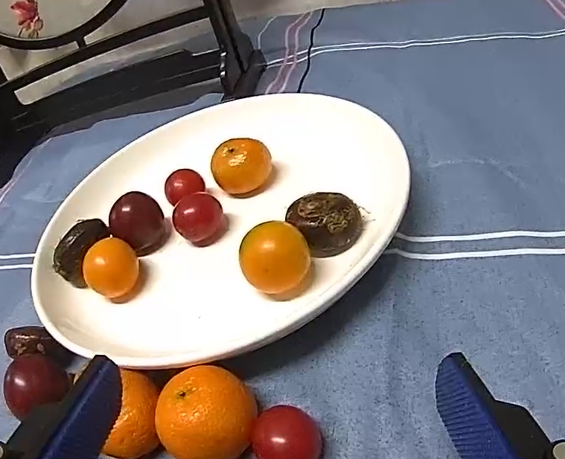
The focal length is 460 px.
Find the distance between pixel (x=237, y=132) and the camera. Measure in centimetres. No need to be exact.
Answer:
The camera is 37 centimetres from pixel (x=237, y=132).
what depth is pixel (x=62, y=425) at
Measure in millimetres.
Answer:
Maybe 78 millimetres.
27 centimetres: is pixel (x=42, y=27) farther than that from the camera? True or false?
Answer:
true
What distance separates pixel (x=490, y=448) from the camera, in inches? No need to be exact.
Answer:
Roughly 3 inches from the viewpoint.
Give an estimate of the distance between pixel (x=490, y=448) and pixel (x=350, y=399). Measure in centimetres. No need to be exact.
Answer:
Best guess: 12 centimetres.
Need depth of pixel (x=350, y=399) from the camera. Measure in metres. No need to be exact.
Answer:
Roughly 0.19 metres.
